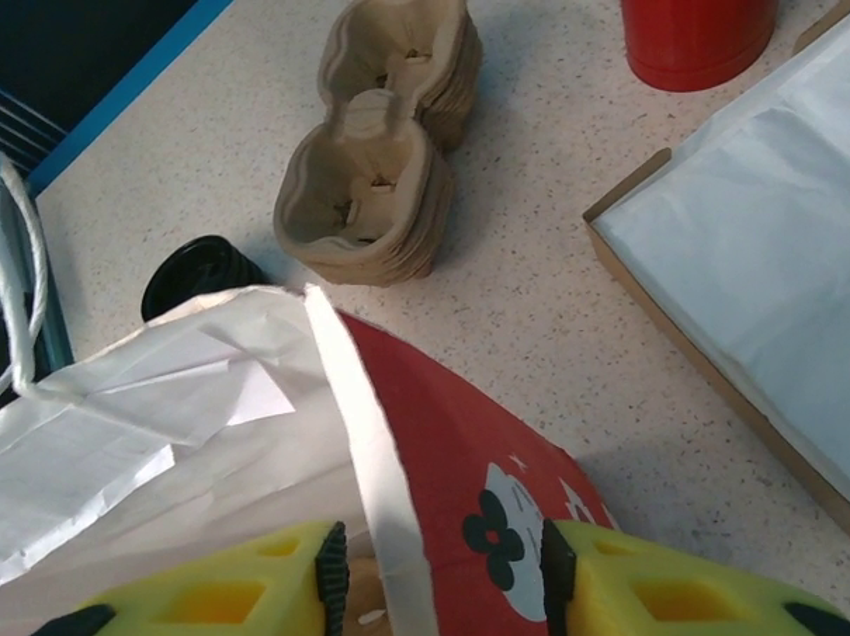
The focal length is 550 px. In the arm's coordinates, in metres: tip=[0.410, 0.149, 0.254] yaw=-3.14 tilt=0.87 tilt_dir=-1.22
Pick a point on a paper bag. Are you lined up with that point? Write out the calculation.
Paper bag: at (391, 438)
Where the gripper would land if lowered straight down: (443, 546)
Offset right in the picture ≈ -0.006 m
Offset up in the picture ≈ 0.018 m
Picture right, in the arm's axes = (cos(yaw), sin(yaw)) = (cos(-3.14), sin(-3.14)) = (-1.000, -0.002)
Picture up, in the arm's axes = (-sin(yaw), cos(yaw)) = (0.002, -1.000)
Move = offset right * picture right + offset up * picture up = -0.006 * (-1.000, -0.002) + 0.018 * (0.002, -1.000) = (0.006, -0.018) m
Goal = tip + move = (0.410, 0.149) + (0.006, -0.018) = (0.416, 0.131) m
Length of the move = sqrt(0.006^2 + (-0.018)^2) = 0.019 m
Lined up (within 0.02 m)? 0.019 < 0.02, so yes
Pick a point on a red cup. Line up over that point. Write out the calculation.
Red cup: at (687, 45)
Where the gripper would land if lowered straight down: (443, 546)
Offset right in the picture ≈ 0.083 m
Offset up in the picture ≈ 0.282 m
Picture right, in the arm's axes = (cos(yaw), sin(yaw)) = (cos(-3.14), sin(-3.14)) = (-1.000, -0.002)
Picture up, in the arm's axes = (-sin(yaw), cos(yaw)) = (0.002, -1.000)
Move = offset right * picture right + offset up * picture up = 0.083 * (-1.000, -0.002) + 0.282 * (0.002, -1.000) = (-0.082, -0.282) m
Goal = tip + move = (0.410, 0.149) + (-0.082, -0.282) = (0.328, -0.133) m
Length of the move = sqrt((-0.082)^2 + (-0.282)^2) = 0.294 m
Lined up already (within 0.02 m)? 0.294 >= 0.02, so no
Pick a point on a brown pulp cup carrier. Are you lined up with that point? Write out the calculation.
Brown pulp cup carrier: at (368, 186)
Where the gripper would land if lowered straight down: (443, 546)
Offset right in the picture ≈ -0.136 m
Offset up in the picture ≈ 0.242 m
Picture right, in the arm's axes = (cos(yaw), sin(yaw)) = (cos(-3.14), sin(-3.14)) = (-1.000, -0.002)
Picture up, in the arm's axes = (-sin(yaw), cos(yaw)) = (0.002, -1.000)
Move = offset right * picture right + offset up * picture up = -0.136 * (-1.000, -0.002) + 0.242 * (0.002, -1.000) = (0.136, -0.242) m
Goal = tip + move = (0.410, 0.149) + (0.136, -0.242) = (0.546, -0.093) m
Length of the move = sqrt(0.136^2 + (-0.242)^2) = 0.278 m
Lined up (within 0.02 m)? 0.278 >= 0.02, so no
